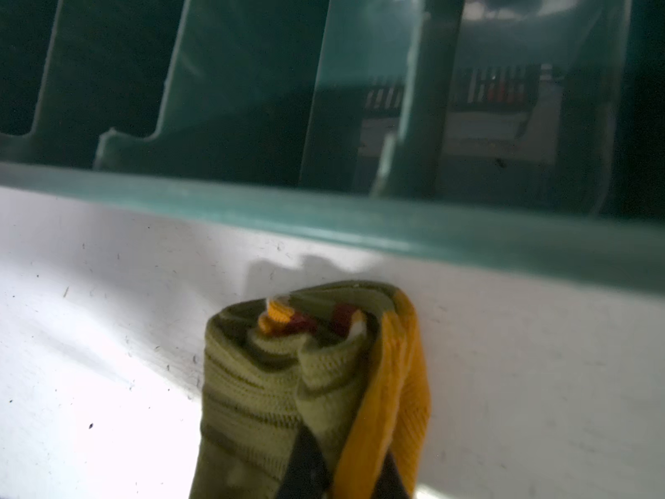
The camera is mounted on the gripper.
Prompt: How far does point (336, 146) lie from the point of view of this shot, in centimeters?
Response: 11.8 centimeters

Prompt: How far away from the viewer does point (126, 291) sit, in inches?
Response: 6.6 inches

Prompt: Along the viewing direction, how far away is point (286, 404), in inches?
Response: 3.5 inches

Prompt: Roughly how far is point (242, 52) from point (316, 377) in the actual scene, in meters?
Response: 0.091 meters

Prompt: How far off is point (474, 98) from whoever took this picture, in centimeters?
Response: 10.1 centimeters

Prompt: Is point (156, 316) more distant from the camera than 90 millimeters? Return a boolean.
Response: true

